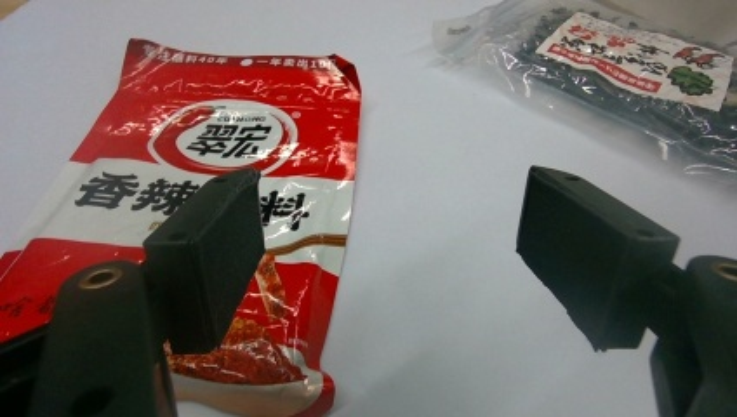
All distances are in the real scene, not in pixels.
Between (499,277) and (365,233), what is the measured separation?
0.068 metres

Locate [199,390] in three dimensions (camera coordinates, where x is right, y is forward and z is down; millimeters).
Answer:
(-60, 132, 64)

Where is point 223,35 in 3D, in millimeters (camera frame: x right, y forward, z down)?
(-118, 305, -141)

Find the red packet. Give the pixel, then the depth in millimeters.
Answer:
[312, 136], 224 millimeters

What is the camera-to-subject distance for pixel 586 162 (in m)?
0.236

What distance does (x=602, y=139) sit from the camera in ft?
0.823

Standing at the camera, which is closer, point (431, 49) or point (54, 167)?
point (54, 167)

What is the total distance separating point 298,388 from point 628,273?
0.109 meters

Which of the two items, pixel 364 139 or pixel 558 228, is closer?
pixel 558 228

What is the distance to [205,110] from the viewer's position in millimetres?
235

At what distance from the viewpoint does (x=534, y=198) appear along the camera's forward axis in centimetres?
10.0

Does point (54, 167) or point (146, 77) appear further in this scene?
point (146, 77)

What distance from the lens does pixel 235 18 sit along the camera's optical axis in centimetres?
32.5

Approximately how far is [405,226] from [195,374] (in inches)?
4.45

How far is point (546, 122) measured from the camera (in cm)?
25.8

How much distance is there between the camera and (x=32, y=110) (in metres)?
0.233

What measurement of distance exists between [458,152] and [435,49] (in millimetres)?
123

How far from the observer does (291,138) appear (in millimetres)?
223
